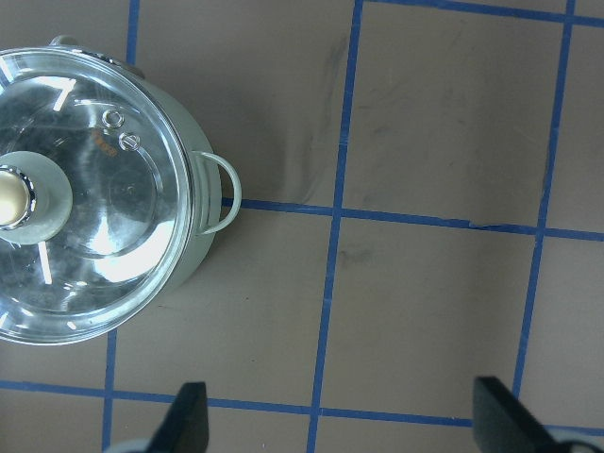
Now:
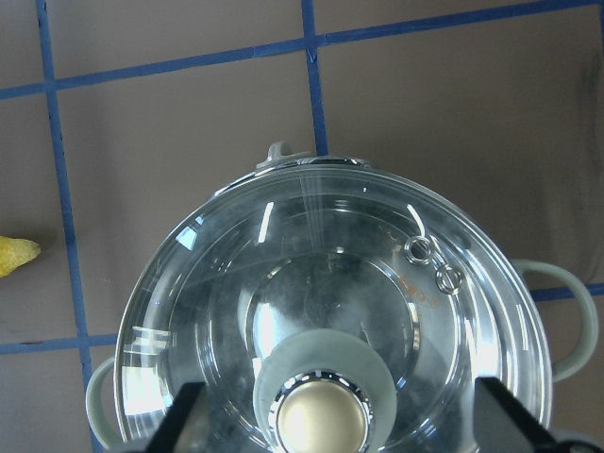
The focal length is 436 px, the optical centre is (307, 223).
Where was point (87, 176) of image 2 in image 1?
out of view
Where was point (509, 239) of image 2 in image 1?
[256, 160]
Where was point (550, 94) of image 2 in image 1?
[306, 60]
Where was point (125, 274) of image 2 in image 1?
out of view
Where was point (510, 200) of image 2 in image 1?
[262, 131]
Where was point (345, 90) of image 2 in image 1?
[157, 18]
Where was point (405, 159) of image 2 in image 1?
[192, 82]
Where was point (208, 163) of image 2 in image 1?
hidden
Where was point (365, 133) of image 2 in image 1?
[166, 55]
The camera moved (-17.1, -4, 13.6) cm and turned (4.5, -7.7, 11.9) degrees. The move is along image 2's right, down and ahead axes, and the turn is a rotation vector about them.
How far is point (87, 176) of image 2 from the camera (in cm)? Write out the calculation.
Match in image 1: out of view, so can't triangulate
Depth by eye ≈ 40.1 cm
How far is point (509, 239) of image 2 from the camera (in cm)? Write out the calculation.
Match in image 1: (256, 160)
Lens distortion: small
With the camera's turn undone = (256, 160) rotated by (-4.5, 7.7, -11.9) degrees = (306, 200)
Shift in x = 306 − 509 = -203 px
Pixels from centre = 306 − 307 = -1 px
Depth = (focal length × move right − pixels from centre × move ahead) / shift = (436 × (-17.1) − (-1) × 13.6) / (-203) = (-7455.6 − (-13.6)) / (-203) = -7442 / (-203) = 36.7 cm
